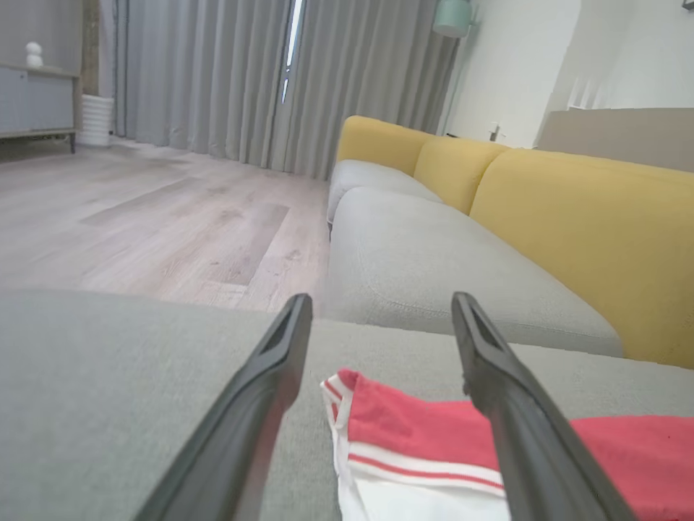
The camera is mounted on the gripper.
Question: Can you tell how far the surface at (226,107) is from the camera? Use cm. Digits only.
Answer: 338

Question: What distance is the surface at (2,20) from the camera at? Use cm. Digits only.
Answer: 209

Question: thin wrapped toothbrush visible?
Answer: Nope

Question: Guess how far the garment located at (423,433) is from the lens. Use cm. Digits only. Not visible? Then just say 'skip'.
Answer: 23

